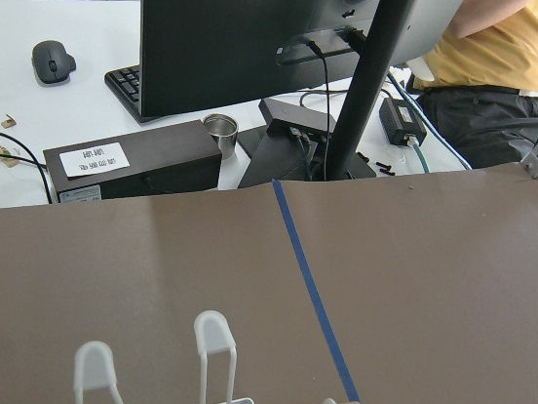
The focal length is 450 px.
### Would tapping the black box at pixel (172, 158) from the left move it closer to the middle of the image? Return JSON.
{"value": "yes"}

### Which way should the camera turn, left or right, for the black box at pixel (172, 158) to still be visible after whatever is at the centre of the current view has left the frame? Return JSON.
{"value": "left"}

